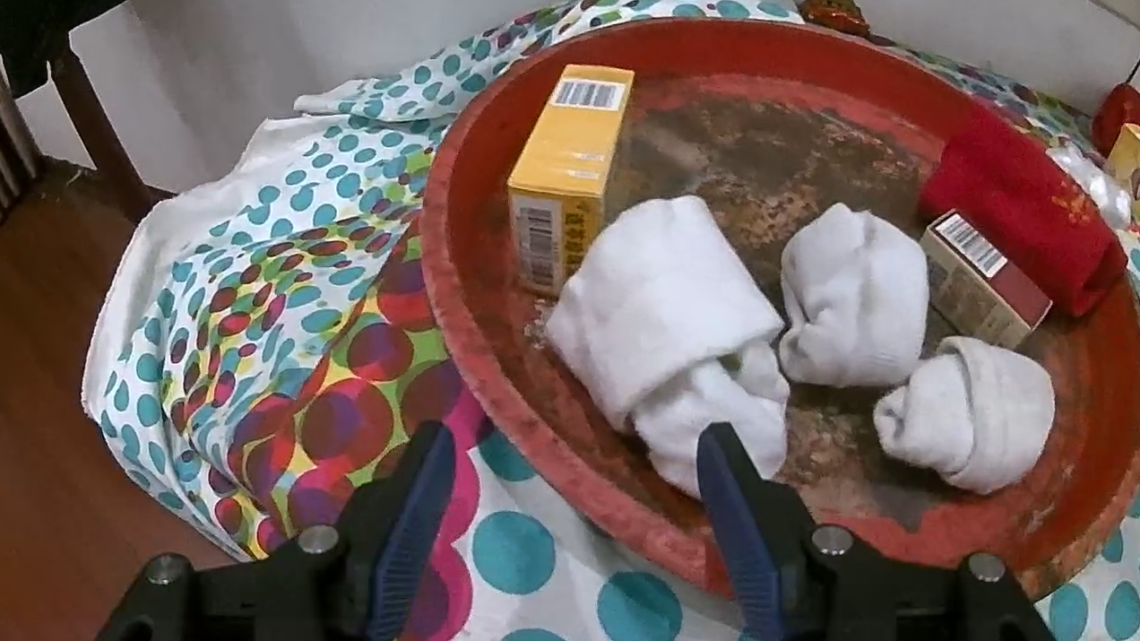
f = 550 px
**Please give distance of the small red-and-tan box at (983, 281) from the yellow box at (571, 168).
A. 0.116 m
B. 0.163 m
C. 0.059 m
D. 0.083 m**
B. 0.163 m

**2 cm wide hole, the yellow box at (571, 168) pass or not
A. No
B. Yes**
A. No

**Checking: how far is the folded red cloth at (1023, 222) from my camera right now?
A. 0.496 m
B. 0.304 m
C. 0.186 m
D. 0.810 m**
C. 0.186 m

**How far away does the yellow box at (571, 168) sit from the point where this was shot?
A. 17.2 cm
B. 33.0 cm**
A. 17.2 cm

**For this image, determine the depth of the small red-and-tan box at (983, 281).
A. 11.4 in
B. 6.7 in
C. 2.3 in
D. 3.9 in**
B. 6.7 in

